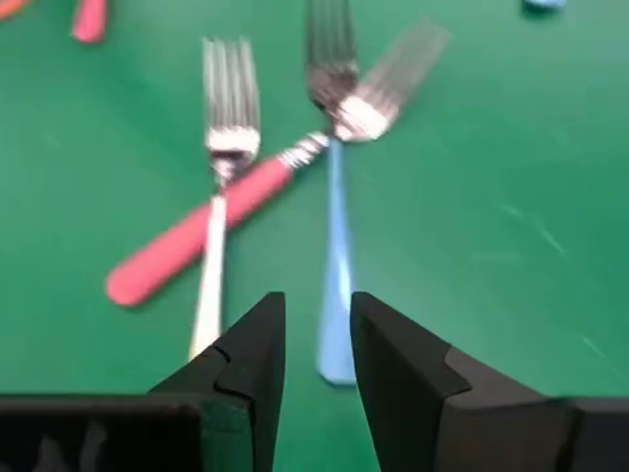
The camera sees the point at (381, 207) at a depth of 0.19 metres.
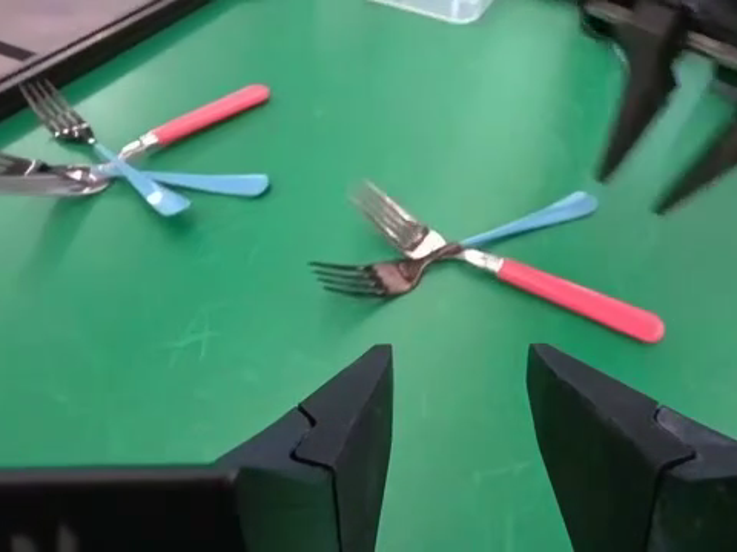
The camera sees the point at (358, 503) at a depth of 0.07 metres.
